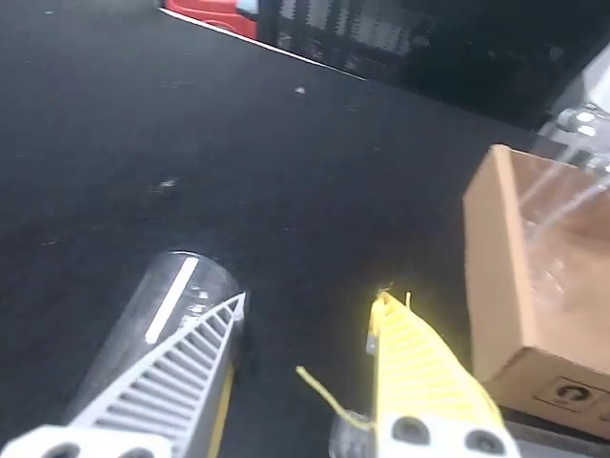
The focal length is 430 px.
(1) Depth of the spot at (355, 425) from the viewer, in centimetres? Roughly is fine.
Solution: Around 18cm.
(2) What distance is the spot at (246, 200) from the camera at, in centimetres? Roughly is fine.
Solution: Around 27cm.
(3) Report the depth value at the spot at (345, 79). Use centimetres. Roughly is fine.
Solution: Around 38cm.
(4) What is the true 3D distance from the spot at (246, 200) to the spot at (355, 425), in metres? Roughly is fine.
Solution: Around 0.14m.
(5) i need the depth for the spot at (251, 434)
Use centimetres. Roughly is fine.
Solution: Around 18cm.
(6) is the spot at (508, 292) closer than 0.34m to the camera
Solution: Yes.
